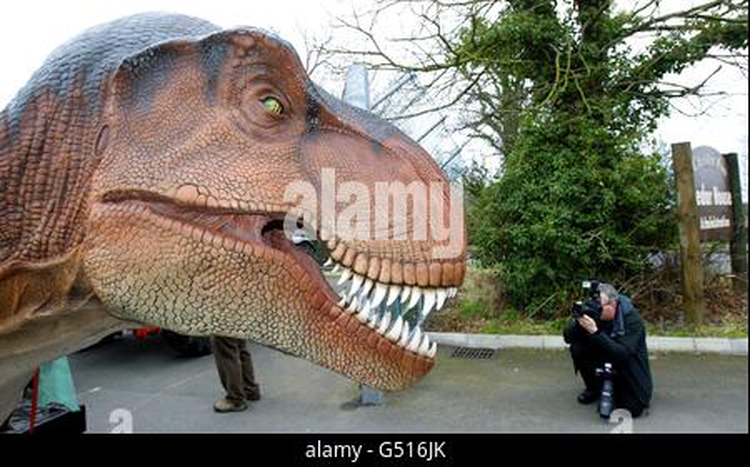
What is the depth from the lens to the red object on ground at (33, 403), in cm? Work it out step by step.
Opposite edges: (36, 369), (32, 429)
Actual size parallel to the image plane ≈ 28.2 cm
Size in pixels = sqrt((36 - 32)^2 + (429 - 369)^2) = 60 px
Focal length ≈ 600 px
Depth = focal length * actual size / size in pixels = 600 * 28.2 / 60 = 282.0 cm
